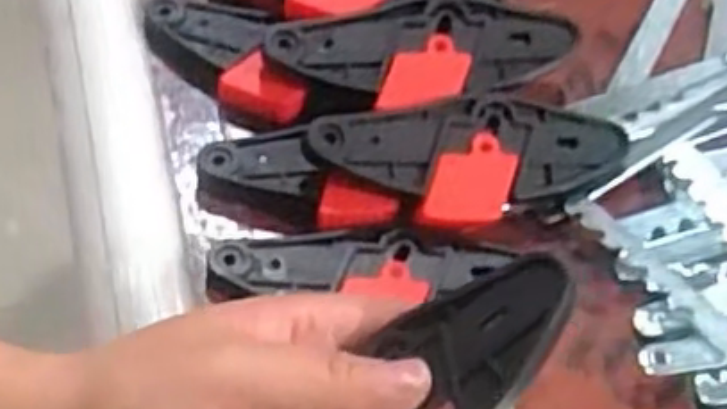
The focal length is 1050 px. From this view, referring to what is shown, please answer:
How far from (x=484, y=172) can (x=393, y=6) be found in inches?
3.23

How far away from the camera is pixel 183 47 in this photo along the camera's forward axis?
443mm

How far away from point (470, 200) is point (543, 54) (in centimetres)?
7.6

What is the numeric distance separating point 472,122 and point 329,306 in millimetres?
124

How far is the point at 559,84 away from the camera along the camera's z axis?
0.46 metres

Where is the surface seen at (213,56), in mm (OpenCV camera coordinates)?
(-63, -62, 441)

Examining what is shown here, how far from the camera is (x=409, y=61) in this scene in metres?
0.43

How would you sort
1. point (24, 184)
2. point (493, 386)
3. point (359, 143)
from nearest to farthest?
point (493, 386) < point (359, 143) < point (24, 184)

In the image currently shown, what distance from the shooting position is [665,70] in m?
0.48

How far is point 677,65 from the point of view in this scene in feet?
1.56

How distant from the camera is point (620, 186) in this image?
1.424 feet

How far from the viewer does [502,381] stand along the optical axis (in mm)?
294

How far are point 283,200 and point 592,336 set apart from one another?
0.418ft

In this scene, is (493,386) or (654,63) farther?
(654,63)

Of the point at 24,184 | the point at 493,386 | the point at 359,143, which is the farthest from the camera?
the point at 24,184

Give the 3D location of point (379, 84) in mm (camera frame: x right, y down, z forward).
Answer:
(6, -47, 424)

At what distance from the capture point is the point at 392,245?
0.41 meters

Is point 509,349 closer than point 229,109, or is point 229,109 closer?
point 509,349

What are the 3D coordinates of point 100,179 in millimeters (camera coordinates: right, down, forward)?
(-103, -10, 407)

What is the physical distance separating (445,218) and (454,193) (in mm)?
10

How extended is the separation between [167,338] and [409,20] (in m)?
0.19

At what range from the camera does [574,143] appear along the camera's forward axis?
425 mm
